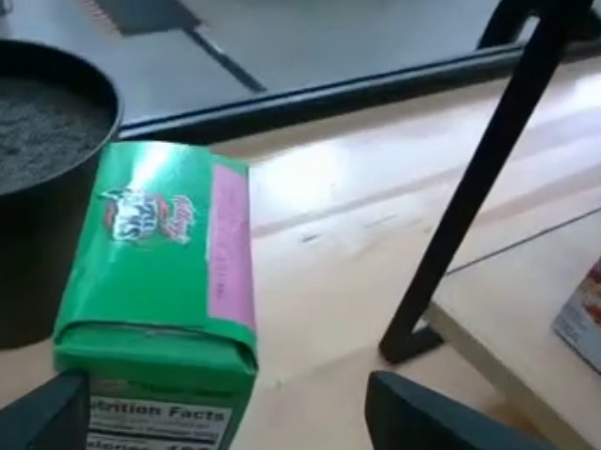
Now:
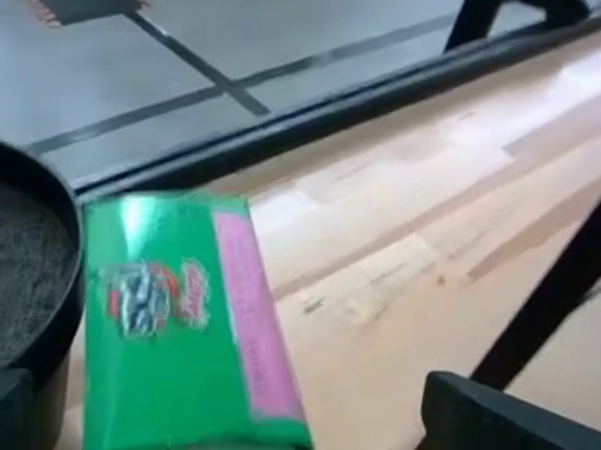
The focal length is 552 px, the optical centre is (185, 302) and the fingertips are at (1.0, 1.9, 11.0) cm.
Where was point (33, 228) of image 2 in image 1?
[83, 117]
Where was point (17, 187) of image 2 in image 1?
[74, 92]
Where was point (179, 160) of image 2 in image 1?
[207, 114]
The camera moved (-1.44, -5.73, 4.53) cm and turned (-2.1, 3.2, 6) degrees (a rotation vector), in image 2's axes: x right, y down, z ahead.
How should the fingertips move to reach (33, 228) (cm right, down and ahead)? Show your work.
Match in image 1: (83, 117)
Lens distortion: small
Corrected for the turn = (83, 117) rotated by (2.1, -3.2, -6) degrees = (29, 105)
Parallax in y = 105 - 228 = -123 px
Pixels from centre = 105 - 302 = -197 px
Depth = (focal length * move down - pixels from centre * move ahead) / parallax = (552 * (-5.73) - (-197) * 4.53) / (-123) = (-3162.96 - (-892.41)) / (-123) = -2270.55 / (-123) = 18.5 cm
Right of the camera = (x - centre x) * depth / focal length = (33 - 185) * 18.5 / 552 = -5.1 cm
Down from the camera = (y - centre y) * depth / focal length = (228 - 302) * 18.5 / 552 = -2.5 cm
From the fingertips = (right, down, depth) - fingertips = (-5.1, -2.5, 18.5) - (1.0, 1.9, 11.0) = (-6.1, -4.4, 7.5) cm
Between the fingers? no
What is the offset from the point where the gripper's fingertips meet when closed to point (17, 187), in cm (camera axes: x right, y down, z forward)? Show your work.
Match in image 1: (74, 92)
Lens distortion: small
Corrected for the turn = (74, 92) rotated by (2.1, -3.2, -6) degrees = (17, 80)
Parallax in y = 80 - 187 = -107 px
Pixels from centre = 80 - 302 = -222 px
Depth = (focal length * move down - pixels from centre * move ahead) / parallax = (552 * (-5.73) - (-222) * 4.53) / (-107) = (-3162.96 - (-1005.66)) / (-107) = -2157.3 / (-107) = 20.2 cm
Right of the camera = (x - centre x) * depth / focal length = (17 - 185) * 20.2 / 552 = -6.1 cm
Down from the camera = (y - centre y) * depth / focal length = (187 - 302) * 20.2 / 552 = -4.2 cm
From the fingertips = (right, down, depth) - fingertips = (-6.1, -4.2, 20.2) - (1.0, 1.9, 11.0) = (-7.1, -6.1, 9.2) cm
Between the fingers? no
